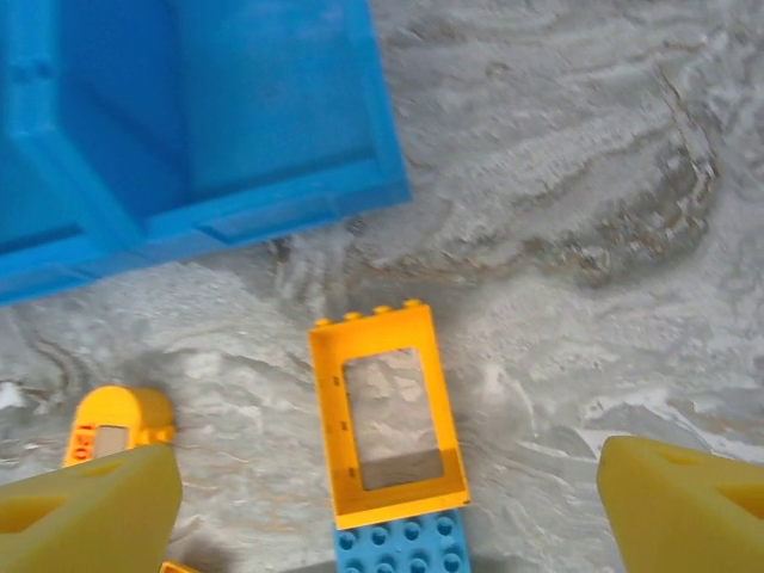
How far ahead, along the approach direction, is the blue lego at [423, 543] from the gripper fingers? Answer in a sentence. Along the gripper's pointing direction, the blue lego at [423, 543] lies ahead of the fingertips by 79 mm.
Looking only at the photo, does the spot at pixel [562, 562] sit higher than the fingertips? No.
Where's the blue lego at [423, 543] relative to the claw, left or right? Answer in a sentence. With respect to the fingers, the blue lego at [423, 543] is located on the right.
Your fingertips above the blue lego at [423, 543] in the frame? Yes.
